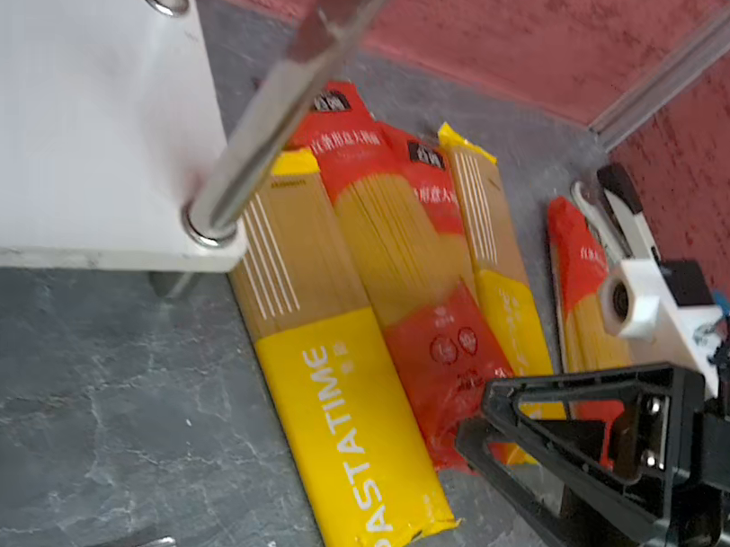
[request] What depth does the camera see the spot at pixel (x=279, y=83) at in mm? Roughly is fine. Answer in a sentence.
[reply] The distance between the lens and the spot at pixel (x=279, y=83) is 269 mm.
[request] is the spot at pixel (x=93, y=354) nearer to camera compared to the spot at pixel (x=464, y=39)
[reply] yes
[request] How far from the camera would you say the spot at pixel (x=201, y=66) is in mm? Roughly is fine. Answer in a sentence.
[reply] The spot at pixel (x=201, y=66) appears at a camera distance of 397 mm.
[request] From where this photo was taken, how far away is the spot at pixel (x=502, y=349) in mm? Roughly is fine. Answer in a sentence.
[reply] The range from the camera to the spot at pixel (x=502, y=349) is 465 mm.
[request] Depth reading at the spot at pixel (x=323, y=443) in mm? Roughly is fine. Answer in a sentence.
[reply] The depth at the spot at pixel (x=323, y=443) is 366 mm.
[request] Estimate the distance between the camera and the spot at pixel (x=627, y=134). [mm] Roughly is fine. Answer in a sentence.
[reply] The depth of the spot at pixel (x=627, y=134) is 851 mm.
